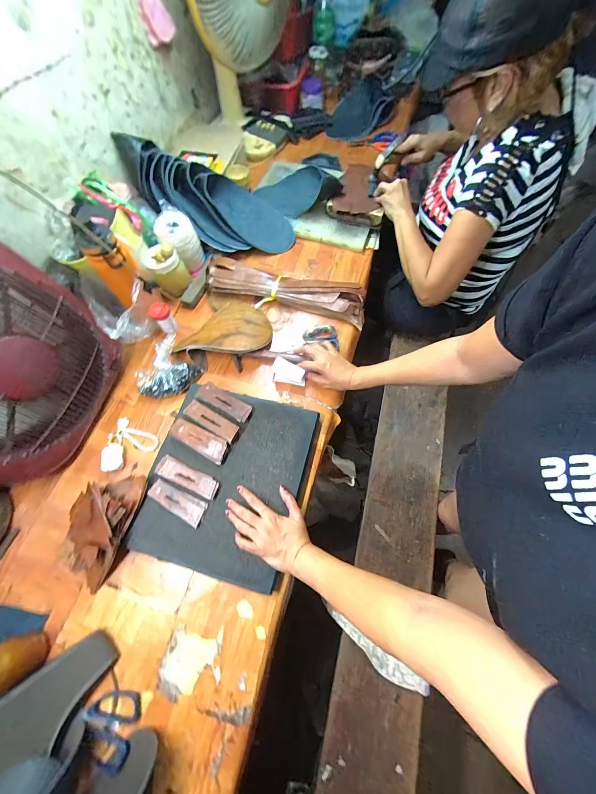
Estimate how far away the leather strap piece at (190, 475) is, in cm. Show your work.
Edges: (158, 463), (217, 492)
Real size ≈ 12.4 cm
Size in the image = sqrt((217 - 158)^2 + (492 - 463)^2) = 66 px
Focal length ≈ 290 px
Distance = focal length * real size / size in the image = 290 * 12.4 / 66 = 54.5 cm
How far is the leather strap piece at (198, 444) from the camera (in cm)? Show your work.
Edges: (173, 425), (225, 455)
Real size ≈ 11.9 cm
Size in the image = sqrt((225 - 173)^2 + (455 - 425)^2) = 60 px
Distance = focal length * real size / size in the image = 290 * 11.9 / 60 = 57.5 cm
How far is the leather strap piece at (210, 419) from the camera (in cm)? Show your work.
Edges: (186, 406), (236, 437)
Real size ≈ 11.9 cm
Size in the image = sqrt((236 - 186)^2 + (437 - 406)^2) = 59 px
Distance = focal length * real size / size in the image = 290 * 11.9 / 59 = 58.5 cm
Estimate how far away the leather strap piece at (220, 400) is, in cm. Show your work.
Edges: (198, 388), (249, 417)
Real size ≈ 12.2 cm
Size in the image = sqrt((249 - 198)^2 + (417 - 388)^2) = 59 px
Distance = focal length * real size / size in the image = 290 * 12.2 / 59 = 60.0 cm
